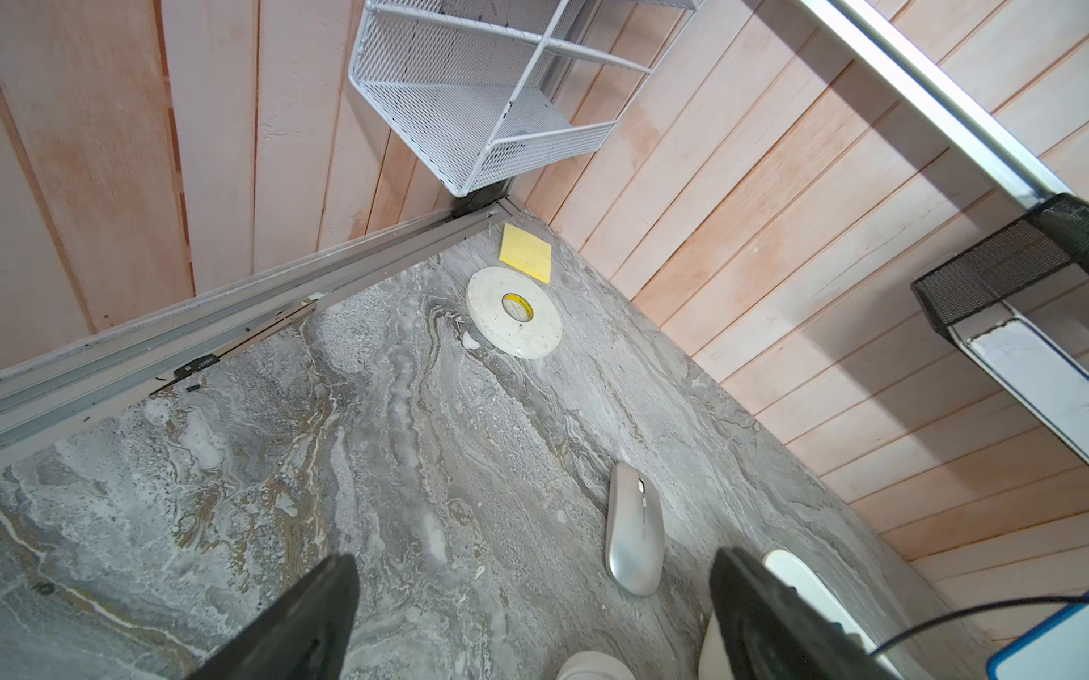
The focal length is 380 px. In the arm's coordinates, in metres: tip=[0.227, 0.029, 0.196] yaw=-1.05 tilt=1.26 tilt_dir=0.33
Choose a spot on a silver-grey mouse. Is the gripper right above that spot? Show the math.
Silver-grey mouse: at (637, 530)
Going straight down, the gripper lands at: (372, 651)
Error right in the image ≈ 0.190 m
Error up in the image ≈ 0.084 m
Image right, in the arm's axes = (cos(yaw), sin(yaw)) = (cos(-1.05), sin(-1.05)) = (0.498, -0.867)
Image up, in the arm's axes = (-sin(yaw), cos(yaw)) = (0.867, 0.498)
Move = error right · image right + error up · image up = 0.190 · (0.498, -0.867) + 0.084 · (0.867, 0.498) = (0.167, -0.123) m
Goal = tip + move = (0.227, 0.029) + (0.167, -0.123) = (0.394, -0.094) m
Distance to move = √(0.167² + (-0.123)²) = 0.207 m
Lined up (within 0.02 m)? 0.207 ≥ 0.02, so no
